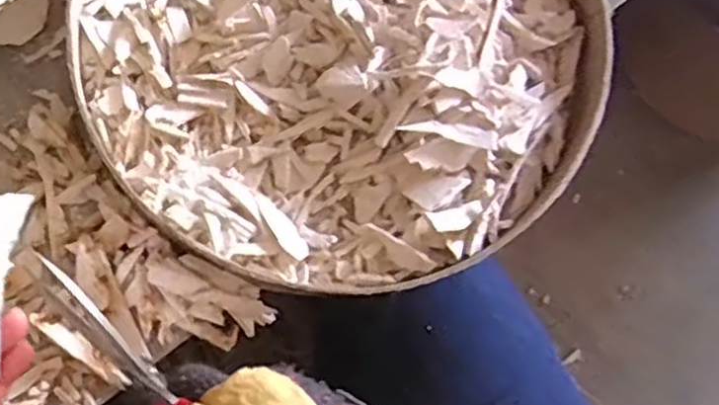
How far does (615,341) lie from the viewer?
100.3 cm

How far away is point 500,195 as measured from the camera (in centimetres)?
40.4

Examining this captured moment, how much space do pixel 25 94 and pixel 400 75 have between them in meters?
0.226

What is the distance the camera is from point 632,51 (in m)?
0.966

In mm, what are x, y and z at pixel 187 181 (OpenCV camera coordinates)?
(-97, -12, 385)

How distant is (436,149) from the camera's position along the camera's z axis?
15.74 inches

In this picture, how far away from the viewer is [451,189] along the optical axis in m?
0.399

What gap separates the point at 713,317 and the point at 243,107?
847 mm

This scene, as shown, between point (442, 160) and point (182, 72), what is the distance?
0.155 metres

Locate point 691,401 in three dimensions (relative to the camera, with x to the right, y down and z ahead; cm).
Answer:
(39.9, 24.1, 100.3)

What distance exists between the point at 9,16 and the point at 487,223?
0.308 metres

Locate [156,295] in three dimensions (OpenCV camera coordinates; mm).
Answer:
(-111, 50, 376)

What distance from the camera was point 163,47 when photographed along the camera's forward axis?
0.402m

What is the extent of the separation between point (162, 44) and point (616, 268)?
766 mm

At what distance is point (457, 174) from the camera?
1.332ft

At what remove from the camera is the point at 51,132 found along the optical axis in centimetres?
38.9

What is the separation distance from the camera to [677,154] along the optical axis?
103.5 centimetres
